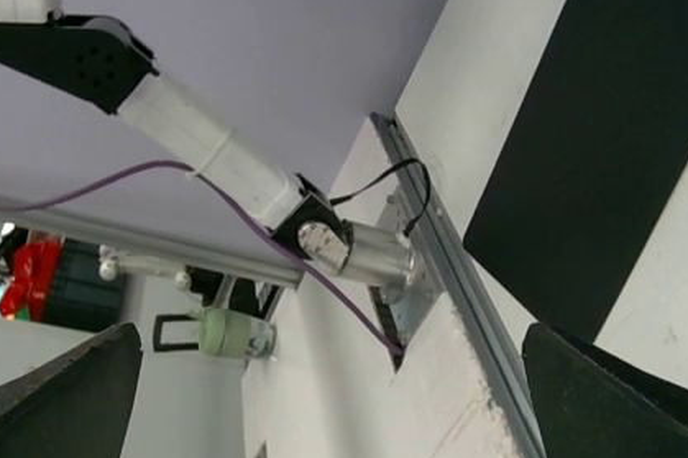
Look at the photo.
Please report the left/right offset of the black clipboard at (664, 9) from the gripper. Right by 0.243 m
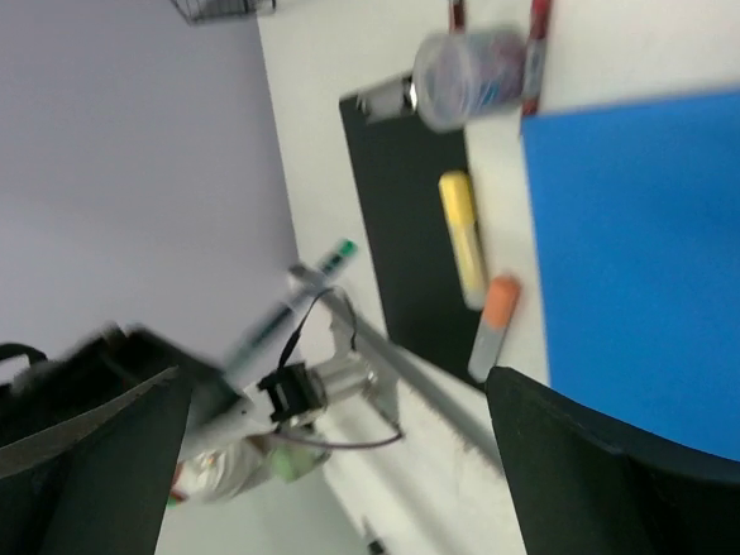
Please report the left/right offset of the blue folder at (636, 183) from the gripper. Right by 0.164 m
